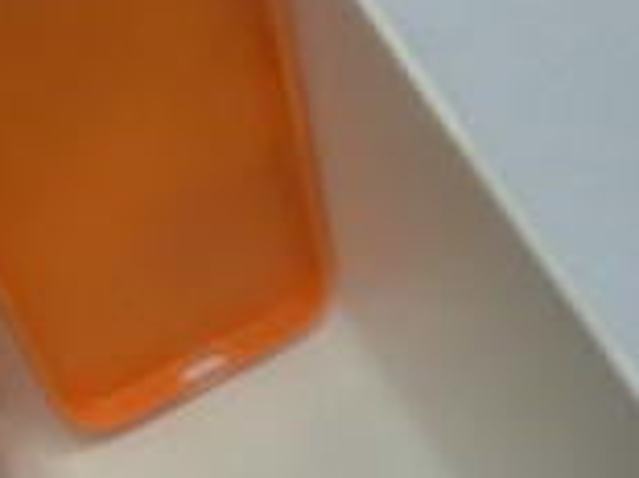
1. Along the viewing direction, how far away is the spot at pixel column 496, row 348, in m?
0.171 m
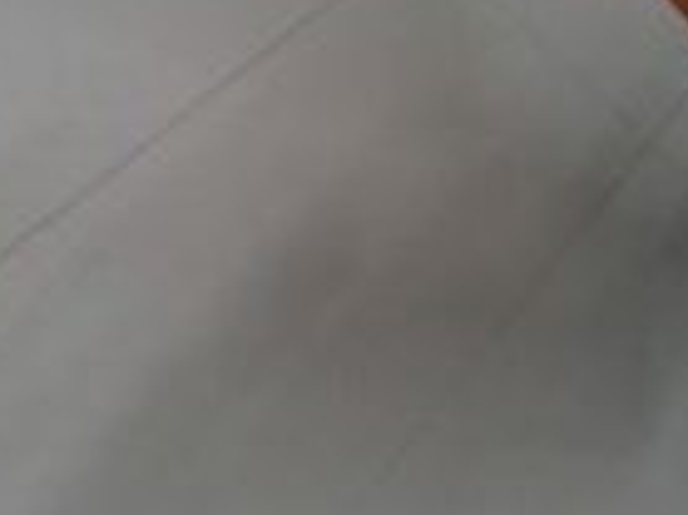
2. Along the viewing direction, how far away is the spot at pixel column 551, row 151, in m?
0.313 m
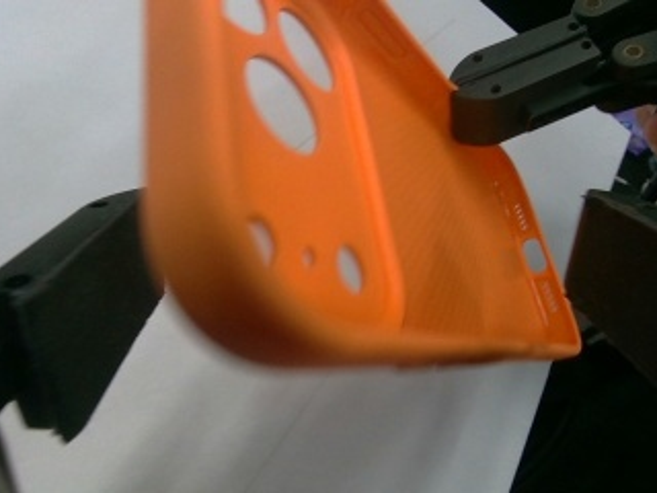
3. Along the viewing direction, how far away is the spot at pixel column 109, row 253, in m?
0.079 m
